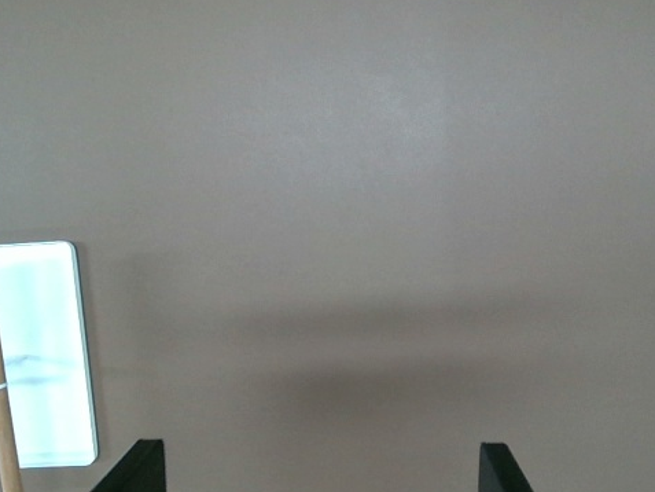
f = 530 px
What depth would a depth sensor at the camera report for point (499, 10) in m?
Answer: ~0.504 m
camera to point (636, 243) distance pls
[m]
Answer: ~0.514 m
Point (584, 434) closer than 0.25 m to the lens? Yes or no?
Answer: No
Estimate depth: point (88, 285). [m]
Answer: ~0.572 m
How far is point (543, 77) from where the picture was taken in m?
Answer: ~0.506 m
What is the depth value of point (13, 488) in m?
Answer: ~0.488 m
